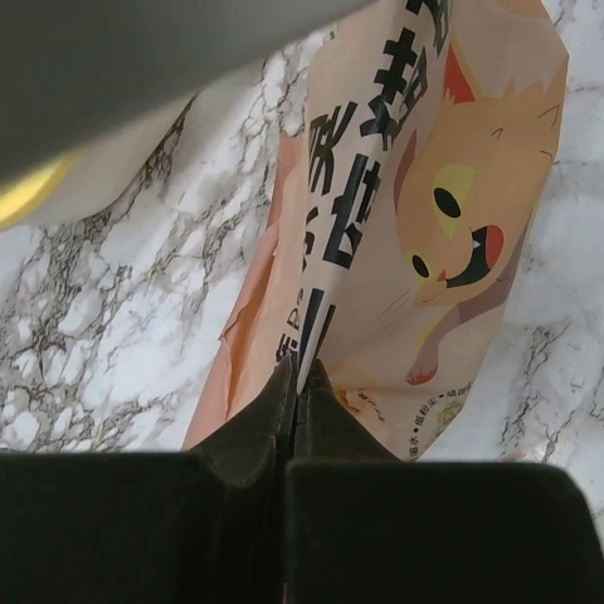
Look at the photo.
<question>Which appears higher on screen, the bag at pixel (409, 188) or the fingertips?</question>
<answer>the bag at pixel (409, 188)</answer>
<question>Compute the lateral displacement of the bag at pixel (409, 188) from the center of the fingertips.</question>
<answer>right 3.4 centimetres</answer>
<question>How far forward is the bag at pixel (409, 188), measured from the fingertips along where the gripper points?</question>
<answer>approximately 5.1 centimetres</answer>
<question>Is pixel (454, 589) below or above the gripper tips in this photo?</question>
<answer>below</answer>
